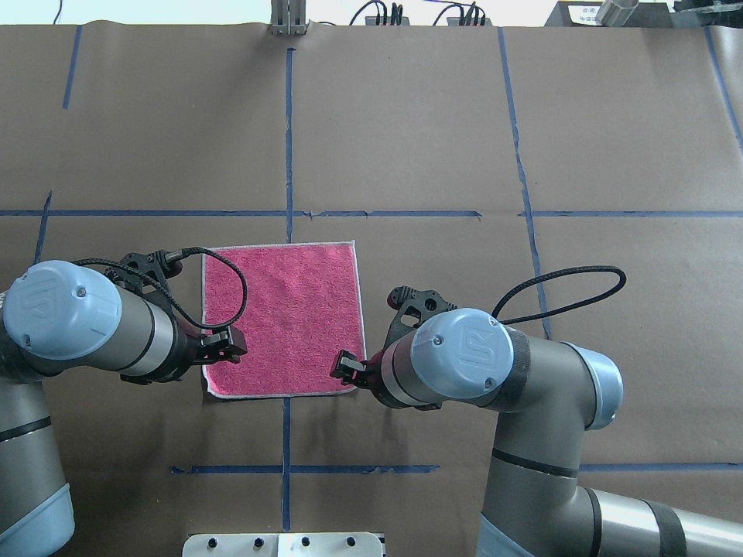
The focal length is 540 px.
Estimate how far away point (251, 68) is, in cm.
100.8
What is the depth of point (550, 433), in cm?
47.7
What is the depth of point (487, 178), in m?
0.93
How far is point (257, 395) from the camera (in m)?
0.79
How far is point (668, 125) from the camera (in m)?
0.97
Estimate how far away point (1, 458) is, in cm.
43.6
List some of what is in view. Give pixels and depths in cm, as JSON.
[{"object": "pink towel white trim", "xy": [303, 308], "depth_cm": 83.7}, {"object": "black rectangular tray", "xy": [565, 14], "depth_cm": 110.8}, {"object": "aluminium frame post", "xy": [288, 18], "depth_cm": 99.1}, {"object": "white mounting post", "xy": [282, 544], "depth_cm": 68.8}, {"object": "small steel cup", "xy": [611, 13], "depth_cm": 107.7}]
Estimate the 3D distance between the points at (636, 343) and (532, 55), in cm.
56.0
